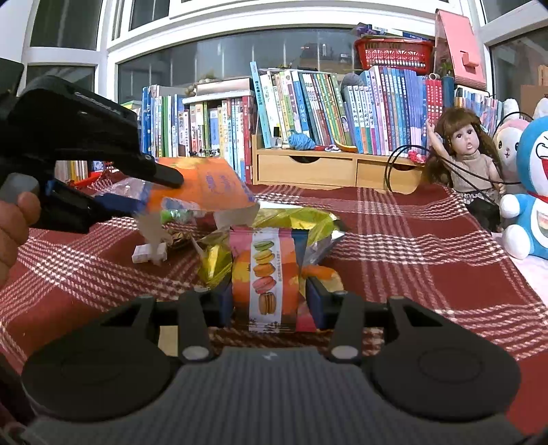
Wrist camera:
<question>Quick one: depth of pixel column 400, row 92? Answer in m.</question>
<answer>The range from the camera to pixel column 400, row 92 is 0.521 m.</answer>
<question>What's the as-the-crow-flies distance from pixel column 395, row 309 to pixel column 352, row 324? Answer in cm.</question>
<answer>distance from pixel column 395, row 309 to pixel column 352, row 324 is roughly 1.8 cm</answer>
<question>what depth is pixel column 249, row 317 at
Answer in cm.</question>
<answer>The z-distance from the camera to pixel column 249, row 317 is 12.1 cm.</answer>
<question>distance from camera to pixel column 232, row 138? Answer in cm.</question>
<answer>From the lens, pixel column 232, row 138 is about 66.0 cm away.</answer>
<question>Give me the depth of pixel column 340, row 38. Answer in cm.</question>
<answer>Pixel column 340, row 38 has a depth from the camera of 68.7 cm.</answer>
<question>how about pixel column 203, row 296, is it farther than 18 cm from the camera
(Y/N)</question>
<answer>N</answer>
